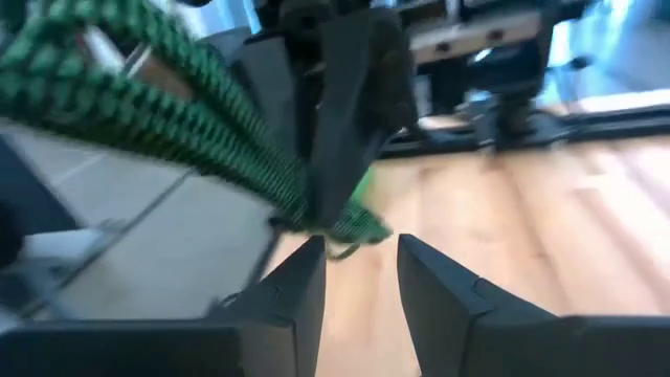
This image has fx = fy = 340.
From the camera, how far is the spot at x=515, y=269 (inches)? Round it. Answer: approximately 14in
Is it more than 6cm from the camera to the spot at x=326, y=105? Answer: yes
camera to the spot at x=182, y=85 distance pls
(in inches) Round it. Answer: approximately 3in
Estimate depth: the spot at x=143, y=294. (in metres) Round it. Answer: approximately 1.70m
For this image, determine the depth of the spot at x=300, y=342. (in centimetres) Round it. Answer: approximately 6cm
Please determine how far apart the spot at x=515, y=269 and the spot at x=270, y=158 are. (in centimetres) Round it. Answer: approximately 36cm
